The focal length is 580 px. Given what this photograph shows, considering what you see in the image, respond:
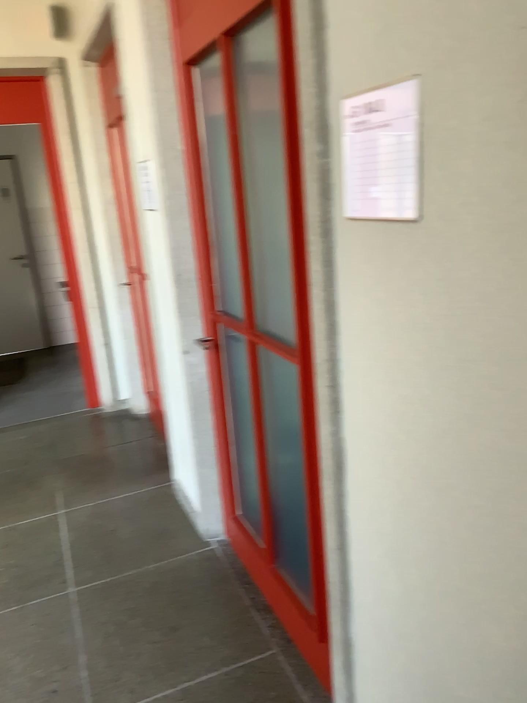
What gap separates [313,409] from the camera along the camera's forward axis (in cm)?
158

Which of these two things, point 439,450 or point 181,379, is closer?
point 439,450

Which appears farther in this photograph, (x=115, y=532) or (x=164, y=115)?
(x=115, y=532)

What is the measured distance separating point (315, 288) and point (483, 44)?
67 centimetres

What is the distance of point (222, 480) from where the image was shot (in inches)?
100

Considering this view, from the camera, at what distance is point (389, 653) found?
4.24ft

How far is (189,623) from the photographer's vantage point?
2.18 meters

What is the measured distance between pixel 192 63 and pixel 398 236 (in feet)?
4.59

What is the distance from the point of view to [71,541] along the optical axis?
2.76 m

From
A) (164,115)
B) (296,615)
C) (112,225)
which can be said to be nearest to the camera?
(296,615)

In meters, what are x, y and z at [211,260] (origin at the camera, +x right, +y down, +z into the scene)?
(-0.21, -0.33, 2.34)

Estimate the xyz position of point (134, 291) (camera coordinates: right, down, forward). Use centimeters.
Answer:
(-91, -37, 413)

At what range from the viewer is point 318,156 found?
44.8 inches

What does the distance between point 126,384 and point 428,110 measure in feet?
12.7

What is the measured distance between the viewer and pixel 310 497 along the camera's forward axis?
1.71 m

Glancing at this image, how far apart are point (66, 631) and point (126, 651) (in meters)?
0.28

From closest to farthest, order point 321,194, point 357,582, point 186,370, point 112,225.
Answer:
point 321,194
point 357,582
point 186,370
point 112,225

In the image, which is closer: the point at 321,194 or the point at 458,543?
the point at 458,543

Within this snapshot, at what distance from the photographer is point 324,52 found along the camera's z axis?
107 cm

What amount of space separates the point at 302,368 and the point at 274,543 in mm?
840

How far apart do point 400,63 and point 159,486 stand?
274 centimetres

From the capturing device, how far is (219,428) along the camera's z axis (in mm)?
2516

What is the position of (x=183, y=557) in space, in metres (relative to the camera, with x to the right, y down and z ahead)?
(-0.35, 0.94, 2.57)
